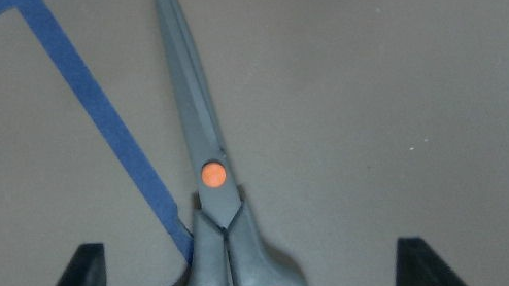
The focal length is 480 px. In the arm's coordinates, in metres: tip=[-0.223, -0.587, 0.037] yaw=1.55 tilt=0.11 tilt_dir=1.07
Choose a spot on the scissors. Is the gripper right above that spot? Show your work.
Scissors: at (225, 225)
Where the gripper would land: (233, 205)
Gap right in the image ≈ -0.004 m
Gap up in the image ≈ -0.009 m
Image right, in the arm's axes = (cos(yaw), sin(yaw)) = (cos(1.55), sin(1.55)) = (0.021, 1.000)
Image up, in the arm's axes = (-sin(yaw), cos(yaw)) = (-1.000, 0.021)
Move = gap right · image right + gap up · image up = -0.004 · (0.021, 1.000) + (-0.009) · (-1.000, 0.021) = (0.009, -0.004) m
New position = tip + move = (-0.223, -0.587) + (0.009, -0.004) = (-0.214, -0.591) m
Distance to move = √(0.009² + (-0.004)²) = 0.010 m
Lined up (within 0.02 m)? 0.010 < 0.02, so yes
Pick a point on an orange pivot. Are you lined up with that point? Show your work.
Orange pivot: at (213, 173)
Where the gripper would land: (233, 205)
Gap right in the image ≈ -0.008 m
Gap up in the image ≈ 0.014 m
Image right, in the arm's axes = (cos(yaw), sin(yaw)) = (cos(1.55), sin(1.55)) = (0.021, 1.000)
Image up, in the arm's axes = (-sin(yaw), cos(yaw)) = (-1.000, 0.021)
Move = gap right · image right + gap up · image up = -0.008 · (0.021, 1.000) + 0.014 · (-1.000, 0.021) = (-0.014, -0.008) m
New position = tip + move = (-0.223, -0.587) + (-0.014, -0.008) = (-0.237, -0.595) m
Distance to move = √((-0.014)² + (-0.008)²) = 0.016 m
Lined up (within 0.02 m)? 0.016 < 0.02, so yes
